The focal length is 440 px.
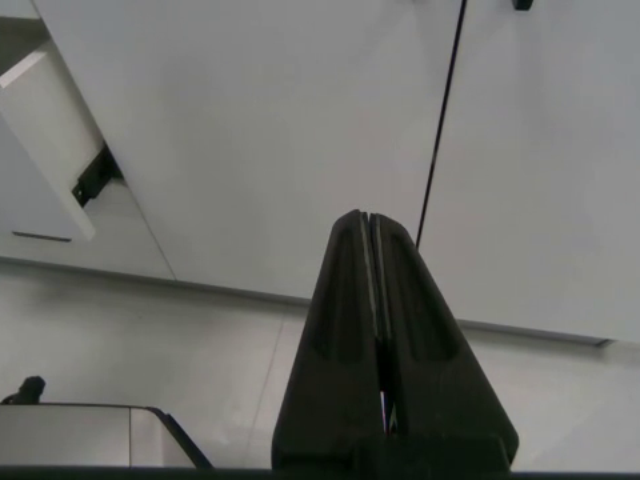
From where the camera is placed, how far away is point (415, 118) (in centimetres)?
43.1

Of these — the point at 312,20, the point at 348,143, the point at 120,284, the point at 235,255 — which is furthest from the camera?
the point at 120,284

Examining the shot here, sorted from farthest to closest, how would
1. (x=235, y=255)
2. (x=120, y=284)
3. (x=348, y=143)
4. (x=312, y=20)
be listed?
(x=120, y=284) → (x=235, y=255) → (x=348, y=143) → (x=312, y=20)

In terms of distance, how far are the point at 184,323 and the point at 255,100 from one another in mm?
509

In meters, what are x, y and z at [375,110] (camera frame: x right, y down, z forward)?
(0.056, -0.129, 0.432)

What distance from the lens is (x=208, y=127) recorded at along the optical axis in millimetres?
484

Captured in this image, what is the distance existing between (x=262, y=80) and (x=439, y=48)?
169 mm

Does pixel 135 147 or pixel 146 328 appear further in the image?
pixel 146 328

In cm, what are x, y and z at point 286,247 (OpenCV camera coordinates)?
(-4.9, 1.2, 64.5)

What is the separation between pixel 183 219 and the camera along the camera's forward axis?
0.627 meters

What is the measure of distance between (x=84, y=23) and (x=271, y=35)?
0.579ft

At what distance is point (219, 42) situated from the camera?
399 mm

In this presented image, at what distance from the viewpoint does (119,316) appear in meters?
0.831

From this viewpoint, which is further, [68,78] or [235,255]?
[235,255]

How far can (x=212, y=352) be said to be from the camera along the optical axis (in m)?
0.774

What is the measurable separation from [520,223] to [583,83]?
194mm

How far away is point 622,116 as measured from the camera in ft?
1.283

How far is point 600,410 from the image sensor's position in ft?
2.224

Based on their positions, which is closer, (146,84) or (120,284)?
(146,84)

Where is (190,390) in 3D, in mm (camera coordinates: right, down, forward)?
(-217, 253, 735)

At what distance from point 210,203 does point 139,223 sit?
0.458 feet

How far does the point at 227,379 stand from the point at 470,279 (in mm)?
433

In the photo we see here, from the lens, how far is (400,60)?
0.385 m
